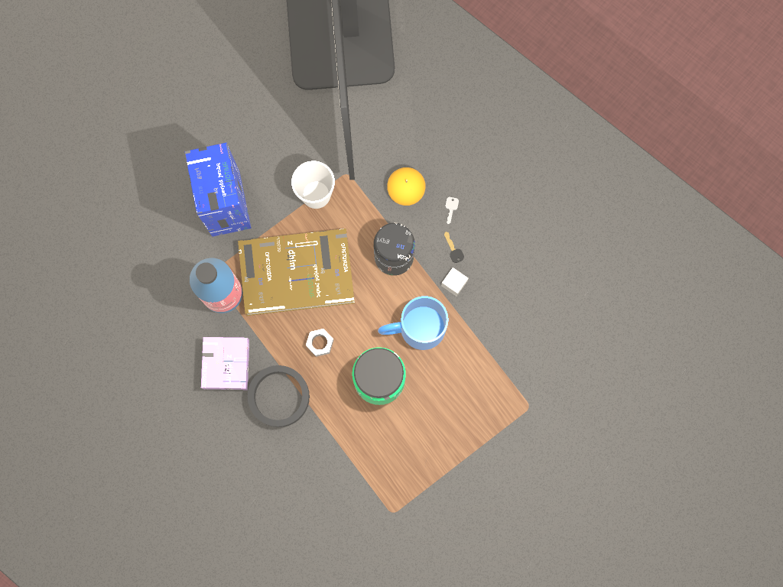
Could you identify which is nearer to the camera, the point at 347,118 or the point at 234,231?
the point at 347,118

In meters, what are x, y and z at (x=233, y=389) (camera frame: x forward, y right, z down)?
(2.000, -0.250, 0.152)

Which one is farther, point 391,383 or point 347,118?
point 391,383

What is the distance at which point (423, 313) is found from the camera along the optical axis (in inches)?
79.65

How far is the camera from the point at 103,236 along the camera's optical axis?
204.9 centimetres

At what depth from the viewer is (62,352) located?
2017 millimetres

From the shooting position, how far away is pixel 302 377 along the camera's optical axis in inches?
78.19

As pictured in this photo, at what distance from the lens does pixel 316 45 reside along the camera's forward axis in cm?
209.2

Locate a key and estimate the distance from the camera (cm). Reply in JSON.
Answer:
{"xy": [451, 207], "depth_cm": 205.3}

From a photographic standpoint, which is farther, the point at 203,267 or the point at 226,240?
the point at 226,240

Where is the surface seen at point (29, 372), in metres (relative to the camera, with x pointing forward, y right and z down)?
(2.012, -0.577, 0.126)

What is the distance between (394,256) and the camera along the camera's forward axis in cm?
191.8

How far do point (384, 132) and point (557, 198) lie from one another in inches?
11.92

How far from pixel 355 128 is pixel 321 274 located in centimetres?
25.3

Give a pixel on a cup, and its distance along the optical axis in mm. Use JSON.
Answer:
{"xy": [313, 183], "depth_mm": 2058}

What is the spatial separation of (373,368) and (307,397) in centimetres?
13.8

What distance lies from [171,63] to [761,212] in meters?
1.497

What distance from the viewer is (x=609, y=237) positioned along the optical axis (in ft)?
6.721

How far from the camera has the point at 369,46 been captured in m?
2.092
